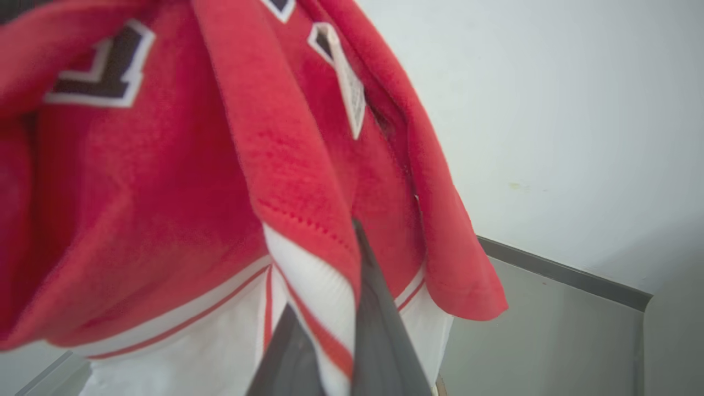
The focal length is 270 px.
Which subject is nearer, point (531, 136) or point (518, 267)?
point (531, 136)

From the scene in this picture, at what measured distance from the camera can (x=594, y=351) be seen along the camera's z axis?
0.458 metres

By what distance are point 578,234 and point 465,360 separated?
312mm

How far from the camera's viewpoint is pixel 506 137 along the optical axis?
46.0cm

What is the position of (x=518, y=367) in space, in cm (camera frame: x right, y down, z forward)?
(30.0, 26.7, 47.0)

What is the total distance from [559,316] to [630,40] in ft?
1.528

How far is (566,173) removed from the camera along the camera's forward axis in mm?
430

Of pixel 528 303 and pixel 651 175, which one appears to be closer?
pixel 651 175

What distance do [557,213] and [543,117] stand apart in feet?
0.597

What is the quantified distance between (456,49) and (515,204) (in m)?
0.305

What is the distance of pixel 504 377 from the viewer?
0.463 m

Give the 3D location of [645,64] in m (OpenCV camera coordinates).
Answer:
(0.353, -0.184, 0.297)

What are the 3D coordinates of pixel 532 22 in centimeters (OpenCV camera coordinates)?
(24.3, -26.3, 34.6)

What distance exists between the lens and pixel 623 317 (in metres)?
0.482

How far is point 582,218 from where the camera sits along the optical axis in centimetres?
45.5

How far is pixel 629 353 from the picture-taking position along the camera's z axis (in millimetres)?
441

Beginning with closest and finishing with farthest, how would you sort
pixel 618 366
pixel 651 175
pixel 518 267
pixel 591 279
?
pixel 651 175
pixel 618 366
pixel 591 279
pixel 518 267

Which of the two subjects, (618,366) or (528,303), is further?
(528,303)

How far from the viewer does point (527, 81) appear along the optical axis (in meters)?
0.392

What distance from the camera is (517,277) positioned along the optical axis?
1.943 feet

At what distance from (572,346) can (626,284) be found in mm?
152

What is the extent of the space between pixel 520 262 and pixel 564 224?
5.71 inches

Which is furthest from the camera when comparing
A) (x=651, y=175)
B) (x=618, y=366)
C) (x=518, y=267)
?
(x=518, y=267)
